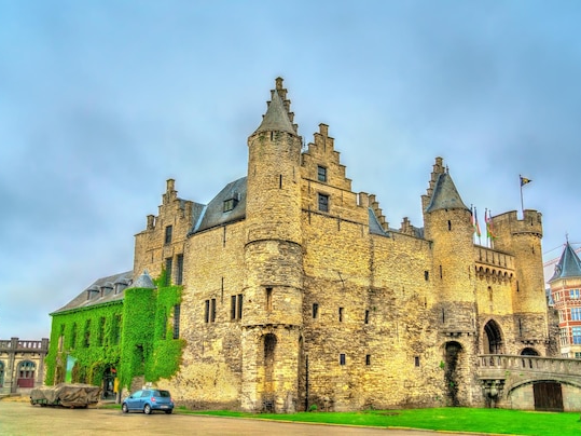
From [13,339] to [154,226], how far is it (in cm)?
2663

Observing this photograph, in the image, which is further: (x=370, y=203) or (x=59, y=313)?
(x=59, y=313)

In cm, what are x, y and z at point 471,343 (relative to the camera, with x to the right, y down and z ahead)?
(1271, 881, 4088)

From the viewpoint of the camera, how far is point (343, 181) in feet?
129

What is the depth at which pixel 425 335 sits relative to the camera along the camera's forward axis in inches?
1613

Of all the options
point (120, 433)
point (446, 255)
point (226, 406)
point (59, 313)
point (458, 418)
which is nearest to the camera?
point (120, 433)

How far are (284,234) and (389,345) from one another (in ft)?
37.4

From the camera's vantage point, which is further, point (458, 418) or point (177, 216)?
point (177, 216)

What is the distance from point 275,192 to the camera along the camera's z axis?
33.7m

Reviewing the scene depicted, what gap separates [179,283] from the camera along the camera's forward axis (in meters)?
41.0

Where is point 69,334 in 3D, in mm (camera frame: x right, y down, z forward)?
(-19153, 10051, 51398)

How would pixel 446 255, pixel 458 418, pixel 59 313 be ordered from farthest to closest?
pixel 59 313 → pixel 446 255 → pixel 458 418

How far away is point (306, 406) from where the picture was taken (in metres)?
33.0

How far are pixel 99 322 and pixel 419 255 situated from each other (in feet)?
85.2

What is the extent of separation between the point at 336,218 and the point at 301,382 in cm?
1065

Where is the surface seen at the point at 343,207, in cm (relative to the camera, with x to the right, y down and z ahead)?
(350, -68, 3874)

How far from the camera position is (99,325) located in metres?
47.6

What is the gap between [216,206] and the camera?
137ft

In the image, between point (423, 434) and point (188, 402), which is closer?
point (423, 434)

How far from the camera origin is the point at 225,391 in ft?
113

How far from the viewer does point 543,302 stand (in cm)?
4744

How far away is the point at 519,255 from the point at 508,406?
561 inches

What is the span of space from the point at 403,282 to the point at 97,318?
24.9m
